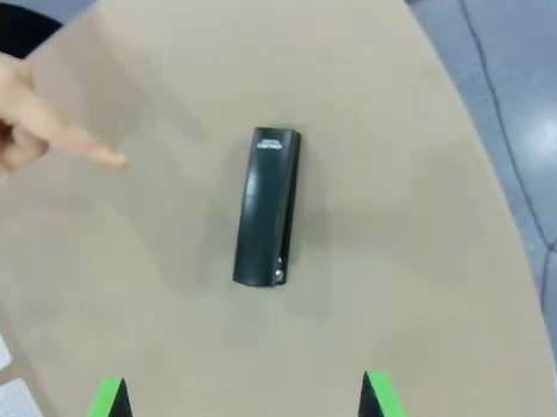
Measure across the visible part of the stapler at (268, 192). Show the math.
True size: about 10.9 cm
Edge pixels: (258, 287), (276, 129)
Size in pixels = sqrt((276 - 258)^2 + (287 - 129)^2) = 159 px
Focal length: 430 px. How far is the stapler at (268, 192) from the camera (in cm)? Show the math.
Distance = focal length * true size / size in pixels = 430 * 10.9 / 159 = 29.5 cm
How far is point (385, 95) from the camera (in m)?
0.296
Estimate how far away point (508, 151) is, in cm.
106.7
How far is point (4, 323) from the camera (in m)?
0.427
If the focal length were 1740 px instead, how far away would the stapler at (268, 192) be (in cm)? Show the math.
Distance = focal length * true size / size in pixels = 1740 * 10.9 / 159 = 119.3 cm
